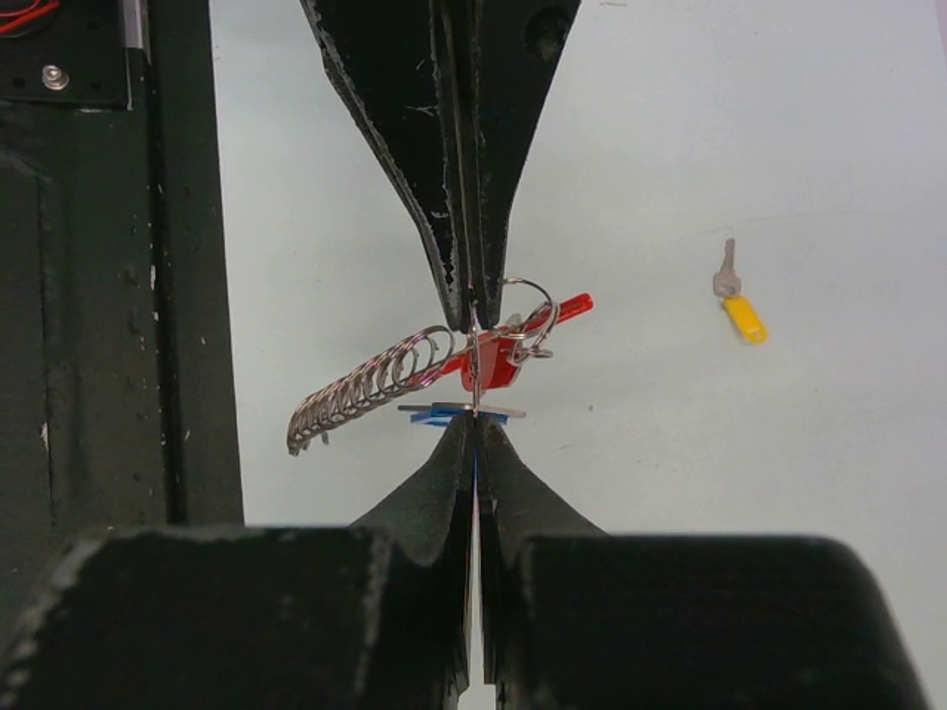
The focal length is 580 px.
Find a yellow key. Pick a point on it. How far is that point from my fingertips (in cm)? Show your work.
Where the fingertips would meet: at (475, 423), depth ≈ 14.9 cm
Yellow key: at (737, 306), depth ≈ 47.3 cm
Forward = object depth - fingertip depth = 47.3 - 14.9 = 32.4 cm
Right of the fingertips ≈ 21.2 cm
Down from the fingertips ≈ -5.9 cm
Total distance = √(forward² + right² + down²) = √(32.4² + 21.2² + (-5.9)²) = 39.2 cm
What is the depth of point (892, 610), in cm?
49.6
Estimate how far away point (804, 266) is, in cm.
50.7
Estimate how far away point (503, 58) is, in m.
0.100
